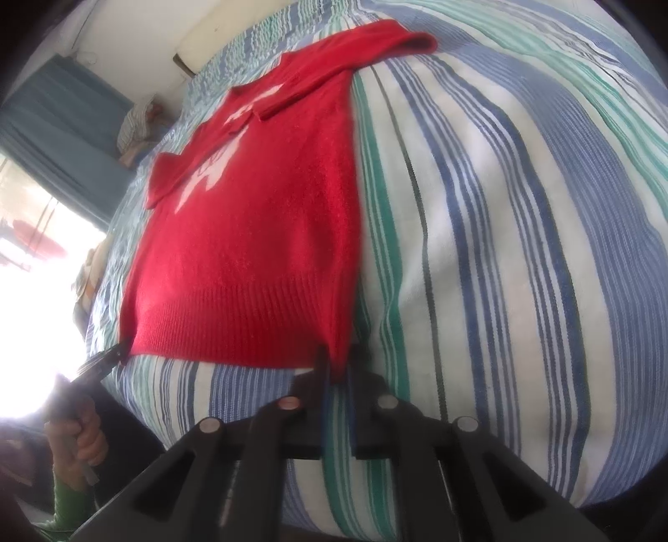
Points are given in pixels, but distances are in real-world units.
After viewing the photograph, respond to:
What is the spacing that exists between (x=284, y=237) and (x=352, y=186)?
4.2 centimetres

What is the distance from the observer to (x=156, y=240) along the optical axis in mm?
232

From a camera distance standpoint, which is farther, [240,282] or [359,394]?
[240,282]

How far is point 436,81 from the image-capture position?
117 mm

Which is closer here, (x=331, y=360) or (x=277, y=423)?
(x=277, y=423)

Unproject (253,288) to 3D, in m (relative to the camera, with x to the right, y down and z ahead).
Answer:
(-0.043, 0.000, 0.126)

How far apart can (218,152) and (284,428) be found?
0.939 ft

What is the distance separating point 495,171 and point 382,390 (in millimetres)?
92

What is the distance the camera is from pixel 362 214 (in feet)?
0.374

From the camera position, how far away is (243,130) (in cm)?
22.8

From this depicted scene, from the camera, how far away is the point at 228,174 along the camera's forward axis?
178 millimetres

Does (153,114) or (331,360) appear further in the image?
(153,114)

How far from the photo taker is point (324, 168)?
0.441ft

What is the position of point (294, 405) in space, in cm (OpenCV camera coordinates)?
(-1.3, 3.5, 7.2)

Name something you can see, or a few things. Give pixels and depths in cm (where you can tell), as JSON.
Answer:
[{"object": "sweater", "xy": [258, 233], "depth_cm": 13.8}, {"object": "blue curtain", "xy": [62, 124]}, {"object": "bright window", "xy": [34, 292]}]

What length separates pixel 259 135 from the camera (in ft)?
0.622

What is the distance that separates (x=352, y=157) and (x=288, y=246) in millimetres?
62

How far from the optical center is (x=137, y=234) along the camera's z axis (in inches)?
12.84
